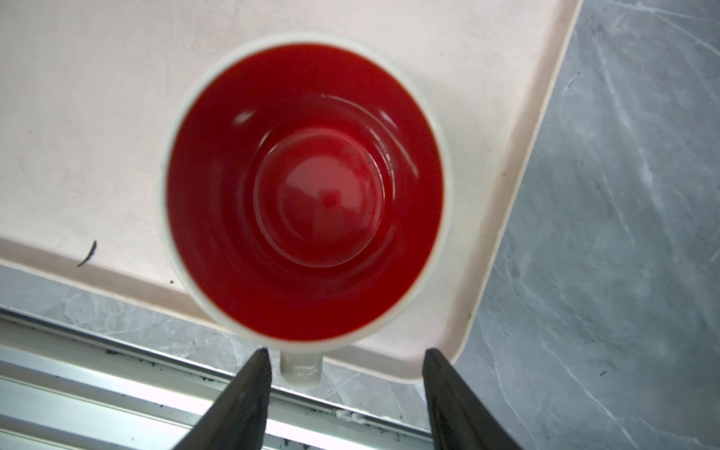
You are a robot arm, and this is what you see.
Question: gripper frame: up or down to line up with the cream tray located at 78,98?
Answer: In the gripper's frame, pointing straight at the cream tray located at 78,98 requires the gripper to move up.

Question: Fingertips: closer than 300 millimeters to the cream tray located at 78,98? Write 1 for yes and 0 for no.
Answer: 1

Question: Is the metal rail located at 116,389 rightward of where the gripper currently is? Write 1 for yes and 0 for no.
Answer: 0

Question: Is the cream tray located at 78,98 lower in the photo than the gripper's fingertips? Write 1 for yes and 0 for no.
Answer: 0.

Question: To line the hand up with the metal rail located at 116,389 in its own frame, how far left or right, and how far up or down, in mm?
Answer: Shift 143 millimeters to the left and 66 millimeters down.

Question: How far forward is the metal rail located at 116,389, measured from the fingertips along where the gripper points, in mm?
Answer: It's 30 millimeters.

